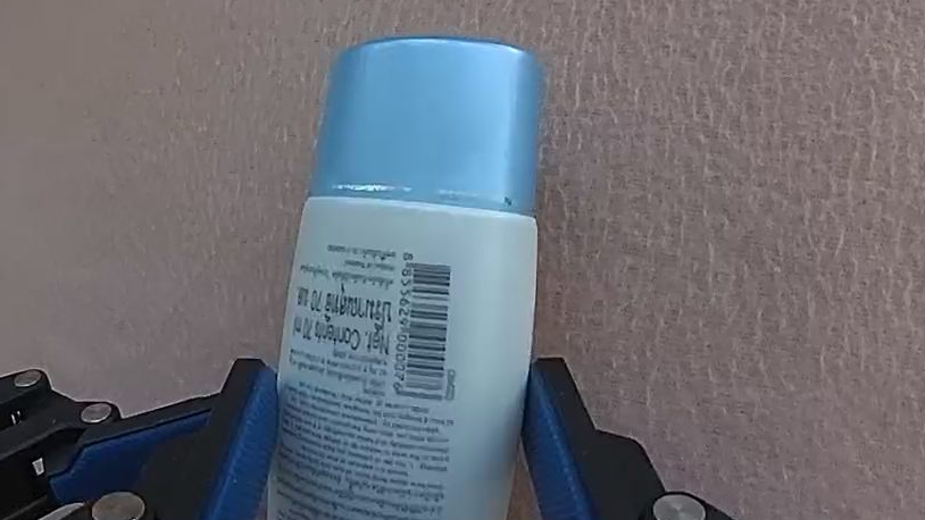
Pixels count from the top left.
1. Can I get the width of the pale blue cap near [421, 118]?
The real-world width of the pale blue cap near [421, 118] is close to 38 millimeters.
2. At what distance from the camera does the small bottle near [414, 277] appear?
The camera sees the small bottle near [414, 277] at a depth of 110 millimeters.
